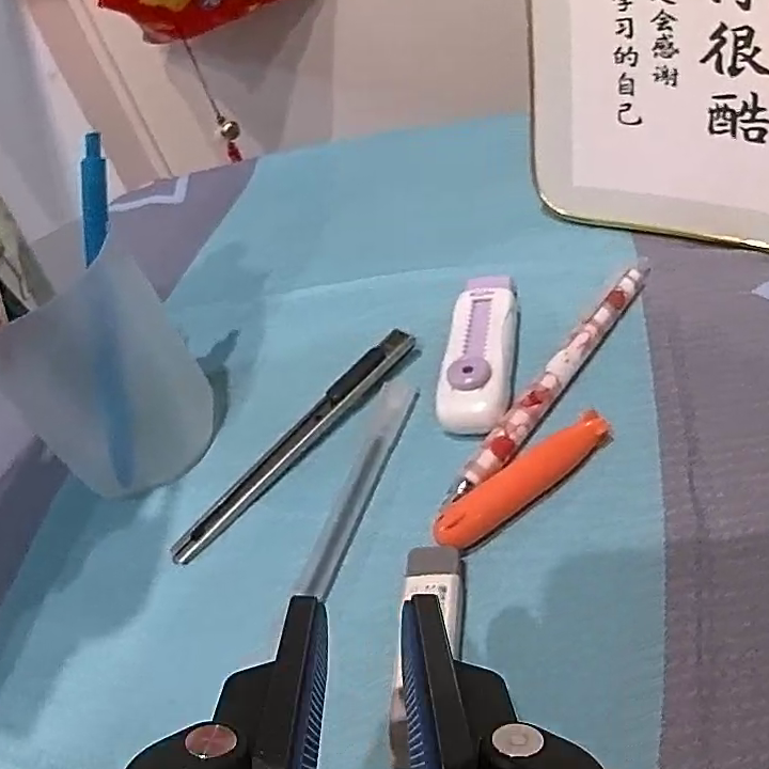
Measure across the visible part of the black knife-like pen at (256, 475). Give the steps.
True size ≈ 12.5 cm
Edges: (172, 554), (410, 335)
Apparent size = √((410 − 172)² + (554 − 335)²) = 323 px
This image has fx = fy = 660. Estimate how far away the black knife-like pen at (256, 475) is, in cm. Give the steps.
Distance = focal length × true size / apparent size = 660 × 12.5 / 323 = 25.5 cm
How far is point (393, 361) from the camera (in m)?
0.259
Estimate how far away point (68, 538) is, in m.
0.259
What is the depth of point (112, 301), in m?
0.217
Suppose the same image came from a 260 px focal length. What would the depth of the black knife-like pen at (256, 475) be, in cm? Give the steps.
Distance = focal length × true size / apparent size = 260 × 12.5 / 323 = 10.1 cm
